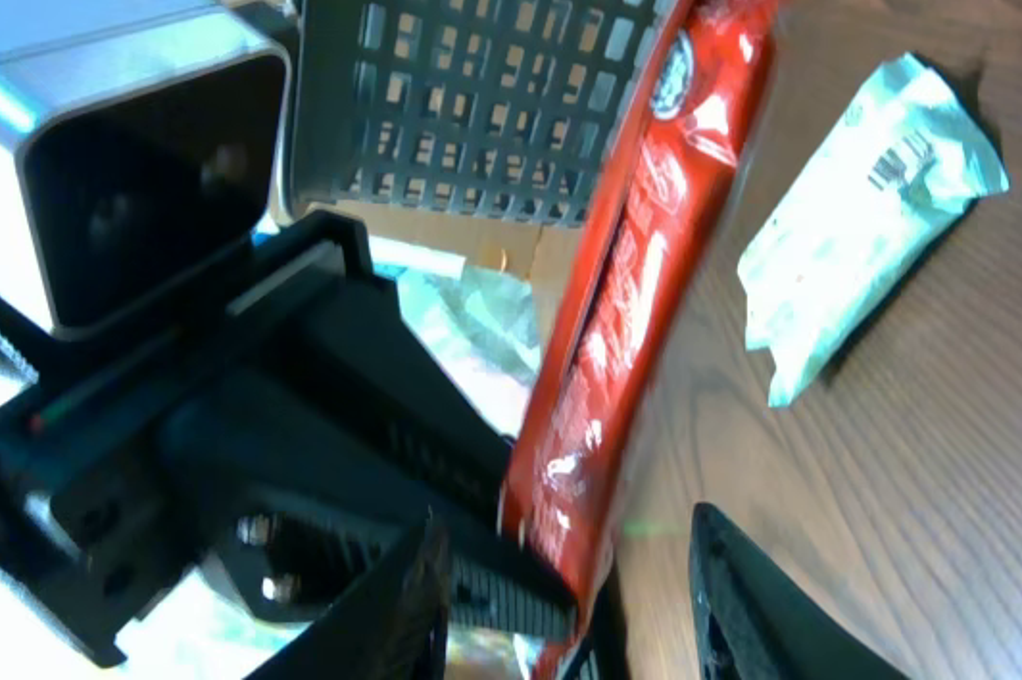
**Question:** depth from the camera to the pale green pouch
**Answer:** roughly 22 centimetres

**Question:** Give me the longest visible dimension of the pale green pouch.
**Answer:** roughly 11 centimetres

